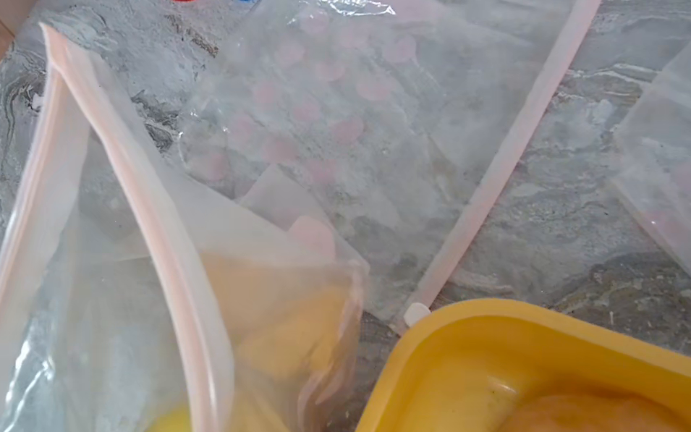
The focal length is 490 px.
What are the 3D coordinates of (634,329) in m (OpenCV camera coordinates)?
(0.146, 0.057, 0.319)

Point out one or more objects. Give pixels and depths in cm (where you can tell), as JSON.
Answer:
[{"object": "yellow rectangular plastic tray", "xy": [587, 333], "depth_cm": 25.0}, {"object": "clear plastic zipper bag", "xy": [91, 315]}]

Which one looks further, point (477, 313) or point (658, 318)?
point (658, 318)

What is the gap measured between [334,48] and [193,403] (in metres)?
0.381

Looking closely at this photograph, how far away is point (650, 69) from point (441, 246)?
0.170 metres

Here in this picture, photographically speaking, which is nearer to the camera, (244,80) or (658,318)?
(658,318)

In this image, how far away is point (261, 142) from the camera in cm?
40.2

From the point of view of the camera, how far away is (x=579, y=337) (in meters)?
0.250

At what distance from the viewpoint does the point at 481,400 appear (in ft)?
0.994

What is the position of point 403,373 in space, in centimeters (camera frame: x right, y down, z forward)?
(2.4, 7.2, 25.4)

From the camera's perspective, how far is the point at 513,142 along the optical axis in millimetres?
373

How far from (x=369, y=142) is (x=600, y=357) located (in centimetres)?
19.6

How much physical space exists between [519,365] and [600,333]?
5.7 centimetres

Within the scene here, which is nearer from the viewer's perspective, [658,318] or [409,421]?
[409,421]

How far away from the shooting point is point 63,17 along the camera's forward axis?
0.515 metres

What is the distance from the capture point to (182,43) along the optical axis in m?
0.464

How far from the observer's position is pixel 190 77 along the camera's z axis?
444mm

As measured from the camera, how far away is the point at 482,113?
0.385 m
